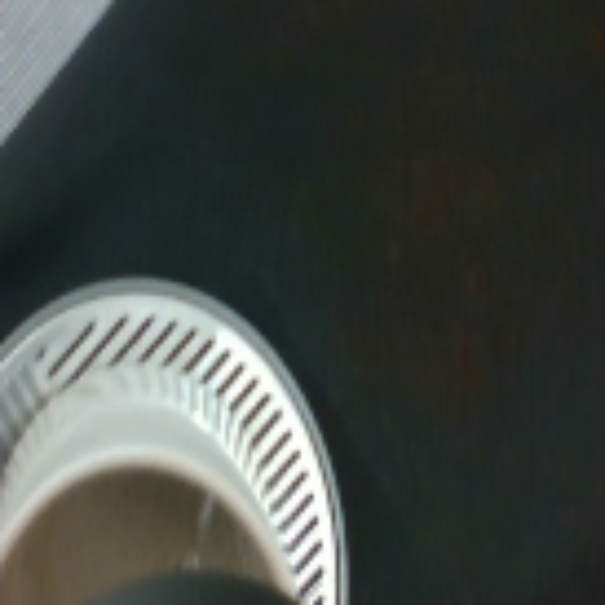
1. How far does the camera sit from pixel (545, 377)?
The depth is 42.1cm.
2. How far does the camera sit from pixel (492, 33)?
The depth is 40.9cm.
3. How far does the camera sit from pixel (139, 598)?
The depth is 19.0cm.
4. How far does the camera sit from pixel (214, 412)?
The depth is 36.7cm.
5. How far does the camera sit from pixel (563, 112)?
The depth is 41.5cm.
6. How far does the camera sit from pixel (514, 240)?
The depth is 41.6cm.
